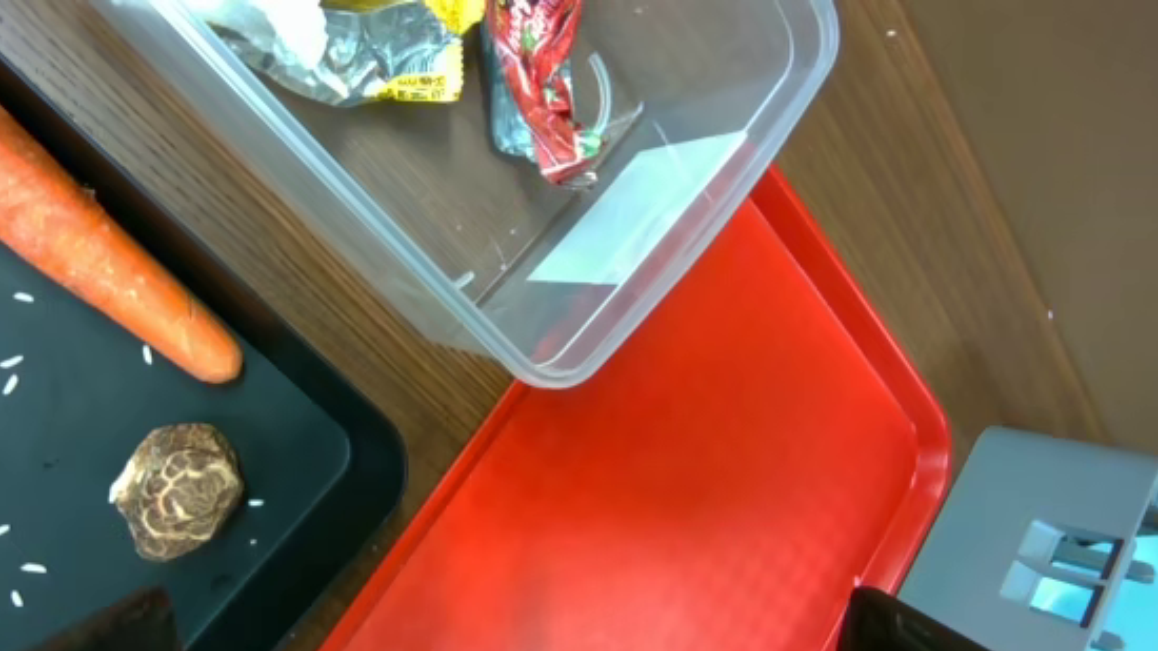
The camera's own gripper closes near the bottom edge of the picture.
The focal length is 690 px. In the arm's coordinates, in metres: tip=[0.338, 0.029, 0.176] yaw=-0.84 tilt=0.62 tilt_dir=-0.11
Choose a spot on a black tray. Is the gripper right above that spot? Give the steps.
Black tray: pixel (43, 441)
Going straight down, the gripper lands at: (283, 443)
Offset right in the picture ≈ -0.077 m
Offset up in the picture ≈ 0.006 m
Picture right, in the arm's axes = (cos(yaw), sin(yaw)) = (cos(-0.84), sin(-0.84)) = (0.667, -0.745)
Picture up, in the arm's axes = (-sin(yaw), cos(yaw)) = (0.745, 0.667)
Move = offset right * picture right + offset up * picture up = -0.077 * (0.667, -0.745) + 0.006 * (0.745, 0.667) = (-0.047, 0.061) m
Goal = tip + move = (0.338, 0.029) + (-0.047, 0.061) = (0.291, 0.090) m
Distance to move = sqrt((-0.047)^2 + 0.061^2) = 0.077 m
Lined up (within 0.02 m)? 0.077 >= 0.02, so no
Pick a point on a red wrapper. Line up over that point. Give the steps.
Red wrapper: pixel (535, 74)
Going straight down, the gripper lands at: (283, 443)
Offset right in the picture ≈ 0.099 m
Offset up in the picture ≈ 0.150 m
Picture right, in the arm's axes = (cos(yaw), sin(yaw)) = (cos(-0.84), sin(-0.84)) = (0.667, -0.745)
Picture up, in the arm's axes = (-sin(yaw), cos(yaw)) = (0.745, 0.667)
Move = offset right * picture right + offset up * picture up = 0.099 * (0.667, -0.745) + 0.150 * (0.745, 0.667) = (0.178, 0.026) m
Goal = tip + move = (0.338, 0.029) + (0.178, 0.026) = (0.516, 0.055) m
Distance to move = sqrt(0.178^2 + 0.026^2) = 0.180 m
Lined up to begin with (within 0.02 m)? 0.180 >= 0.02, so no
